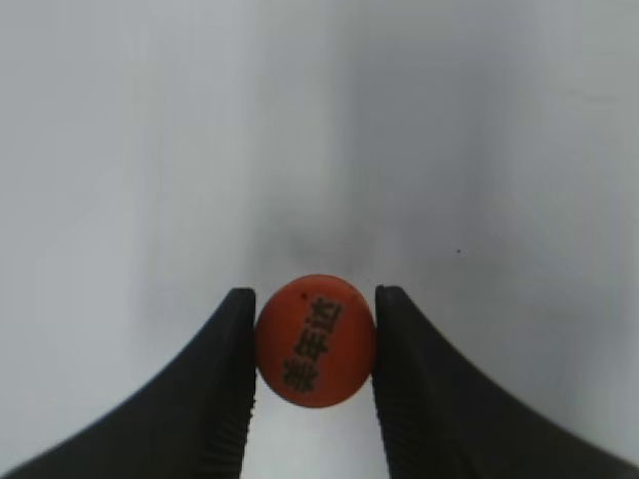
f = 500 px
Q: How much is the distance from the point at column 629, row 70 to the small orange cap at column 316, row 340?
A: roughly 11.6 centimeters
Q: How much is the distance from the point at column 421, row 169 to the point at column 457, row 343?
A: roughly 5.2 centimeters
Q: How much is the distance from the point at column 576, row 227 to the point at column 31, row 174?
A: roughly 16.3 centimeters
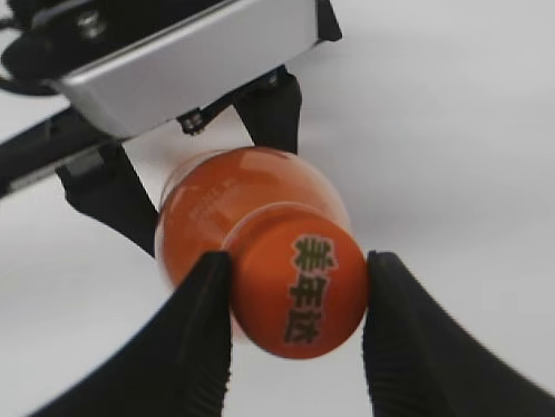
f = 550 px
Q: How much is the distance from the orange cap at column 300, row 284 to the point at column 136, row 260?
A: roughly 25.0 centimeters
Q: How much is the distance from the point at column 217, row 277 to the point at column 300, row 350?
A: roughly 2.3 centimeters
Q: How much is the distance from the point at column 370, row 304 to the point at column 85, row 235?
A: roughly 26.2 centimeters
